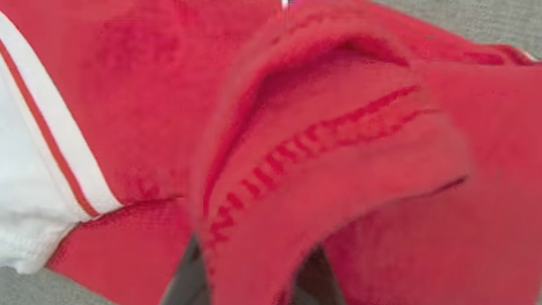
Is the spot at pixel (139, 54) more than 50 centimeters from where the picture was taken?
nope
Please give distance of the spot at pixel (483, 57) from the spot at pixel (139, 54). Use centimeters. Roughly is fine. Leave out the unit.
13
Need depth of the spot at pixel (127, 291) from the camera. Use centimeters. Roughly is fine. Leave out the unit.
20
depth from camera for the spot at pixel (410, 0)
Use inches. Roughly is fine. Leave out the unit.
7
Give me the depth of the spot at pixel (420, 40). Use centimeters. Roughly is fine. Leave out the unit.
17
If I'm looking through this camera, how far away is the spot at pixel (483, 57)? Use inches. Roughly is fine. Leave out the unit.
7
